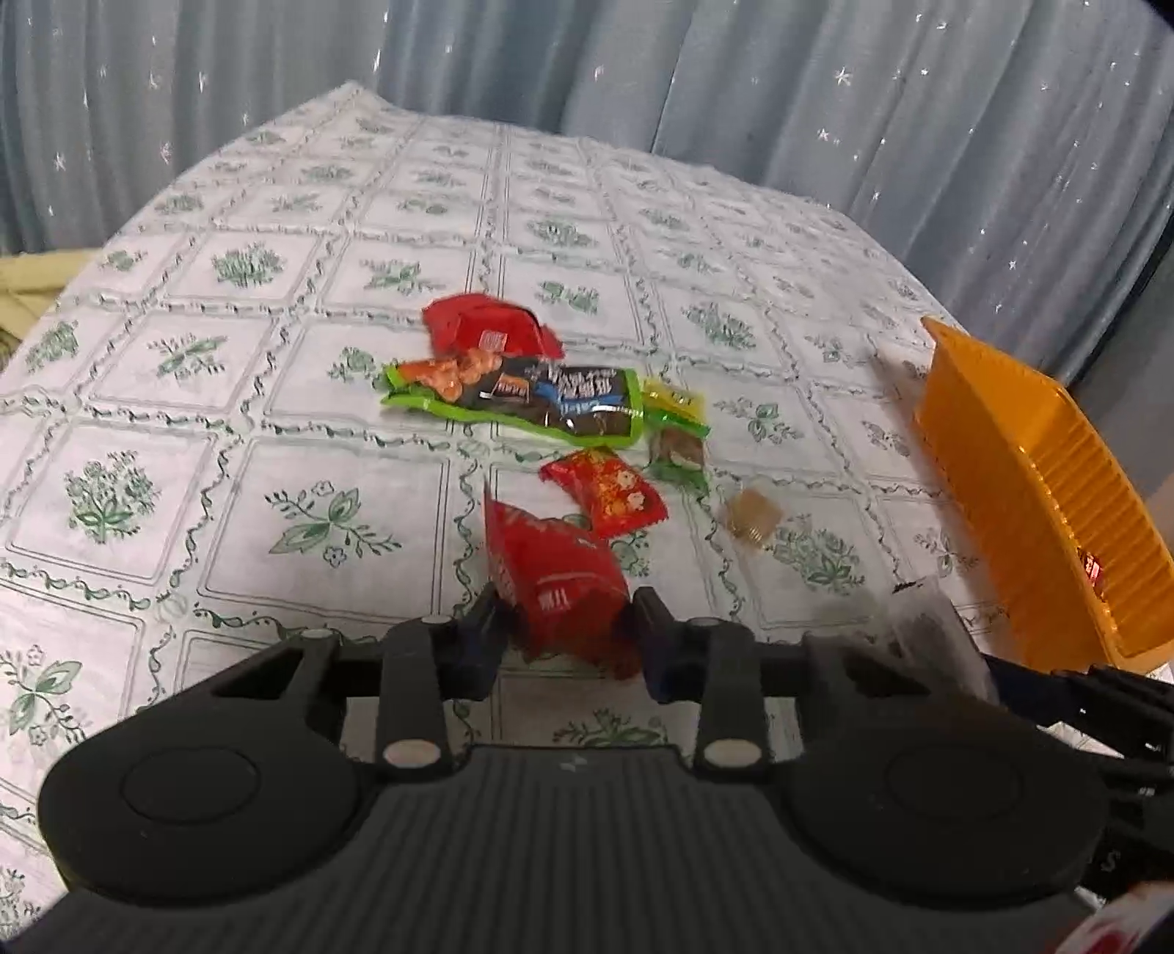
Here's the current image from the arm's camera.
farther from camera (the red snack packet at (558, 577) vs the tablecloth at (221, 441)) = the tablecloth
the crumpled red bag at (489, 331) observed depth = 0.25 m
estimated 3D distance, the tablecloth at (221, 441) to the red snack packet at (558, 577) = 0.16 m
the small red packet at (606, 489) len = 0.04 m
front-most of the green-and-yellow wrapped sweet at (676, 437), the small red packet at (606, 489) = the small red packet
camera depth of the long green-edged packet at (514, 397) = 0.23 m
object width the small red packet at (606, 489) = 0.03 m
